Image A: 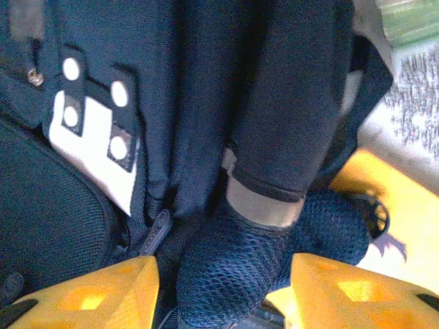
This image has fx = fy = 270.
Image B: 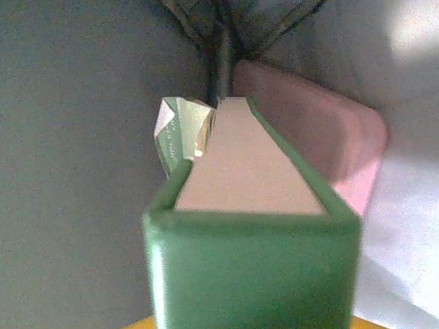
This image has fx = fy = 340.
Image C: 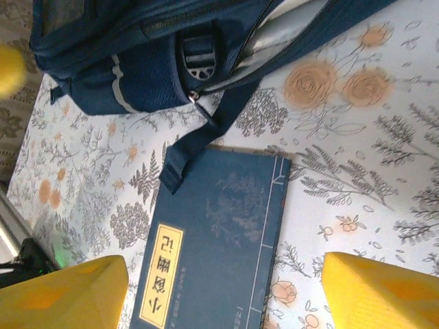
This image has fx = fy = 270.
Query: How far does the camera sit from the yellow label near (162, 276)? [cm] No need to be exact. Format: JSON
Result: {"value_cm": 25}
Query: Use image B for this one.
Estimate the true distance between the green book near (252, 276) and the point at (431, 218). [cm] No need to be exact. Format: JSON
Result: {"value_cm": 16}
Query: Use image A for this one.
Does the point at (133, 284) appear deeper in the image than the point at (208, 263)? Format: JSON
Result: {"value": false}
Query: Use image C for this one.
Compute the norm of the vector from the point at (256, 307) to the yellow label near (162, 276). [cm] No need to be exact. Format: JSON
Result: {"value_cm": 10}
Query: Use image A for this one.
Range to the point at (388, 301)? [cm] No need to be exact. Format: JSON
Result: {"value_cm": 6}
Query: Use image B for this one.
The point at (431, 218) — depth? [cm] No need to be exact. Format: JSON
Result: {"value_cm": 16}
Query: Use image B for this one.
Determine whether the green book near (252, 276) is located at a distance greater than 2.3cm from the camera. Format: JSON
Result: {"value": true}
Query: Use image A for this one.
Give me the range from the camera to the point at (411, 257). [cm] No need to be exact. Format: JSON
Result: {"value_cm": 15}
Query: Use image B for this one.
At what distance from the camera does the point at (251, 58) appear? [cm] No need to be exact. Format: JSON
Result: {"value_cm": 31}
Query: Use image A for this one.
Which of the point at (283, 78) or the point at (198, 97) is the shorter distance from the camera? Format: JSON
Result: {"value": "point at (283, 78)"}
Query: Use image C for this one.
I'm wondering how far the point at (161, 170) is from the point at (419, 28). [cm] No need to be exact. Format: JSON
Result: {"value_cm": 23}
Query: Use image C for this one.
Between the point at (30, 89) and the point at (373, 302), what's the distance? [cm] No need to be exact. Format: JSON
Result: {"value_cm": 68}
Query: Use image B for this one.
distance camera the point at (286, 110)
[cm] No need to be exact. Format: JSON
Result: {"value_cm": 24}
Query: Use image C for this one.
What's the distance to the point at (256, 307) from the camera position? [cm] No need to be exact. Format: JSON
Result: {"value_cm": 20}
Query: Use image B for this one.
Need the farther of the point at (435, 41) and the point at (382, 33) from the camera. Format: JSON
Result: {"value": "point at (382, 33)"}
